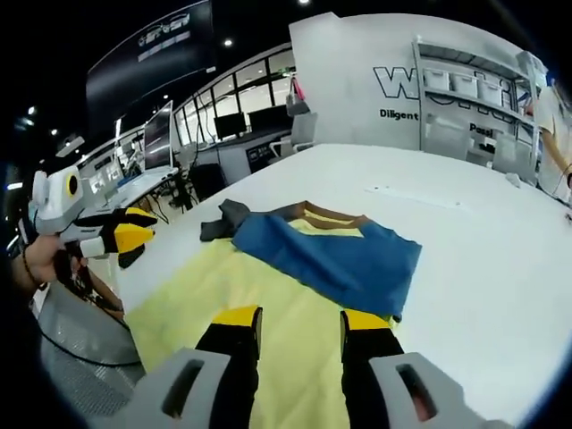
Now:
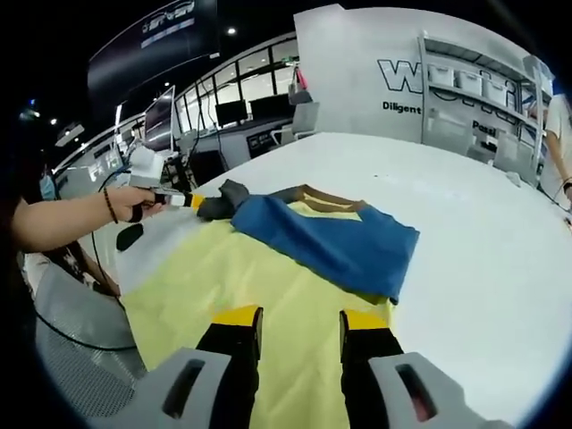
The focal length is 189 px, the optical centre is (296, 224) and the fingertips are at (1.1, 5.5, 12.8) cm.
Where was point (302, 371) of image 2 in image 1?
[306, 392]
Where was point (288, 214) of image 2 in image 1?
[289, 233]
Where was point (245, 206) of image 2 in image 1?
[245, 224]
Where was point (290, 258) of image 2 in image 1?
[292, 278]
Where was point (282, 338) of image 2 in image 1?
[286, 356]
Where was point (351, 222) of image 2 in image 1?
[353, 239]
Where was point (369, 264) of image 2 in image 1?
[372, 281]
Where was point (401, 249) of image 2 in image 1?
[404, 265]
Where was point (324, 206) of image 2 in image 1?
[326, 223]
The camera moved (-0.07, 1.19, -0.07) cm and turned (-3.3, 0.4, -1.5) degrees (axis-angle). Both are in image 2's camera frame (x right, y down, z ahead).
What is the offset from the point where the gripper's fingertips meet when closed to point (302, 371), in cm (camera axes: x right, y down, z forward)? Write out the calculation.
Same point in image 1: (306, 392)
Lens distortion: too large to triangulate
Estimated depth ≈ 13.5 cm
Right of the camera ≈ 0.5 cm
Down from the camera ≈ 13.5 cm
From the fingertips = (right, down, depth) - fingertips = (0.5, 13.5, 13.5) - (1.1, 5.5, 12.8) = (-0.6, 8.0, 0.7) cm
Between the fingers? no
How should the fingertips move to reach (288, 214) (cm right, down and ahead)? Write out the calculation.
Same point in image 1: (289, 233)
Lens distortion: small
Without the rotation = (289, 233) rotated by (3.3, -0.4, 1.5) degrees = (288, 222)
Disparity in y = 222 - 214 = 8 px, too small to triangulate
Estimated depth ≈ 31.2 cm
Right of the camera ≈ -1.4 cm
Down from the camera ≈ -1.5 cm
From the fingertips = (right, down, depth) - fingertips = (-1.4, -1.5, 31.2) - (1.1, 5.5, 12.8) = (-2.5, -7.0, 18.4) cm
Between the fingers? no
